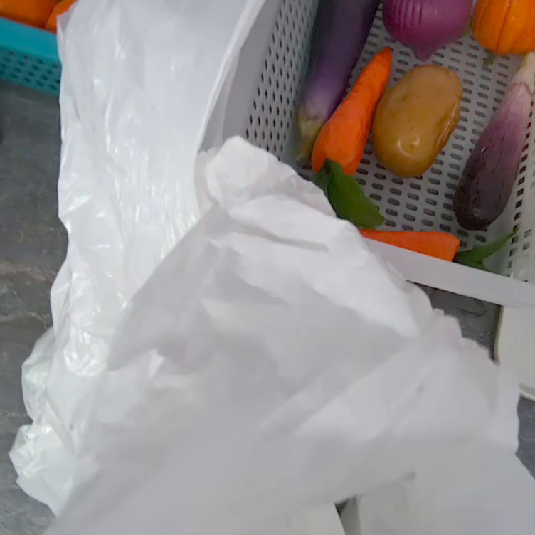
Imagine sliding the orange carrot located at (348, 115) to where the brown potato located at (416, 119) is: how far left/right, up/down and forward/back does it go, by the camera's axes? [m] Positive means left and down and forward. Format: JSON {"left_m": -0.050, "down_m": 0.008, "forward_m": -0.014}
Is the brown potato skinnier than 0.03 m? Format: JSON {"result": false}
